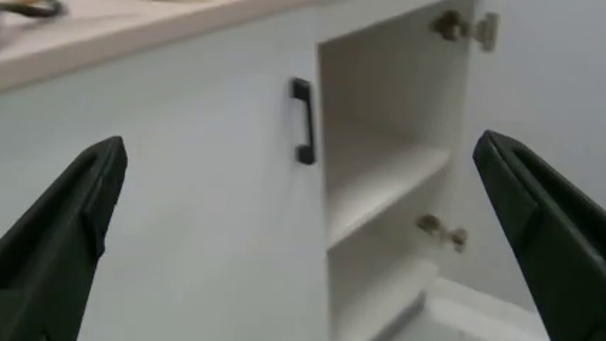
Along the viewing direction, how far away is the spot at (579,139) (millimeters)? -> 757 millimeters
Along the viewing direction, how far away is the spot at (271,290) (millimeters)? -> 596 millimeters
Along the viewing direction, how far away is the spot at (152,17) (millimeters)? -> 380 millimeters
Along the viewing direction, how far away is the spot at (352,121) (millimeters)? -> 1019 millimeters
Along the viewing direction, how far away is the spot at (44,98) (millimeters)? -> 330 millimeters
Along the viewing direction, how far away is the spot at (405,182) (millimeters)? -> 808 millimeters
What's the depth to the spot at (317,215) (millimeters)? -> 617 millimeters
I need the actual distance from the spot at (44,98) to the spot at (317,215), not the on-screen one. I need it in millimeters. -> 372 millimeters
